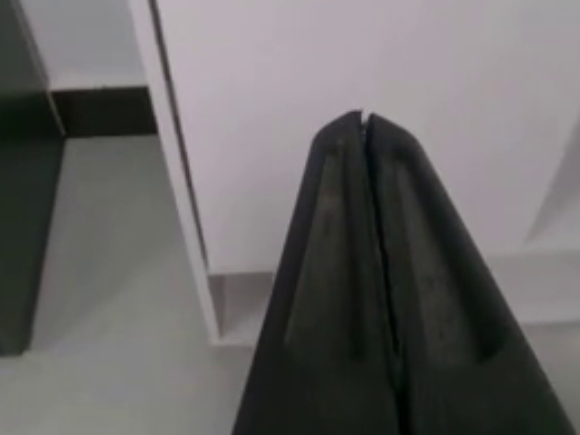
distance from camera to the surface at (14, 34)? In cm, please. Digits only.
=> 58.9
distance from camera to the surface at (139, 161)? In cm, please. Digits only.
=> 71.9
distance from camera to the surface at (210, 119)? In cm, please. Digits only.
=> 37.9
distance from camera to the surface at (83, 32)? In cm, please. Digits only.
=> 62.3
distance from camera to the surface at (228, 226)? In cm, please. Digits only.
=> 46.0
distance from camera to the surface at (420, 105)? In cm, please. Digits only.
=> 38.1
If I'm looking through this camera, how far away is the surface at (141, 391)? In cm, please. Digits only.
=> 58.9
